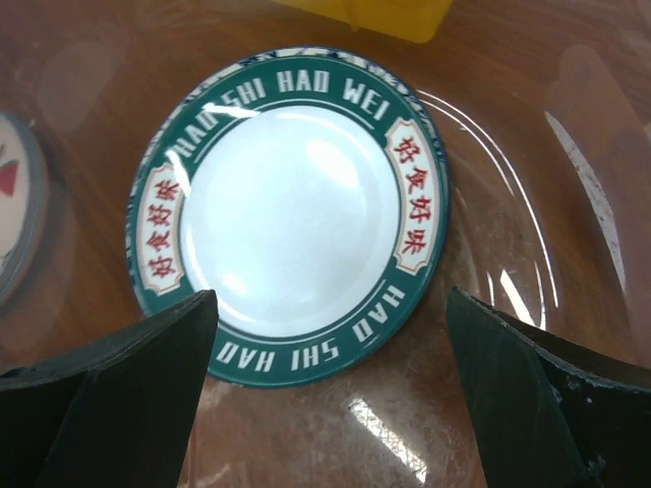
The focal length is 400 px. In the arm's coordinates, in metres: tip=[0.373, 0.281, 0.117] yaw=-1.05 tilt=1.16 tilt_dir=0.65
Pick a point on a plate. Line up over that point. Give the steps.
Plate: pixel (290, 192)
Where the gripper would land: (369, 316)
Offset right in the picture ≈ -0.048 m
Offset up in the picture ≈ 0.078 m
Picture right, in the arm's axes = (cos(yaw), sin(yaw)) = (cos(-1.05), sin(-1.05)) = (0.498, -0.867)
Picture up, in the arm's axes = (-sin(yaw), cos(yaw)) = (0.867, 0.498)
Move = offset right · picture right + offset up · picture up = -0.048 · (0.498, -0.867) + 0.078 · (0.867, 0.498) = (0.044, 0.080) m
Goal = tip + move = (0.373, 0.281) + (0.044, 0.080) = (0.417, 0.361) m
Distance to move = √(0.044² + 0.080²) = 0.091 m
Lined up before the move (within 0.02 m)? 0.091 ≥ 0.02, so no
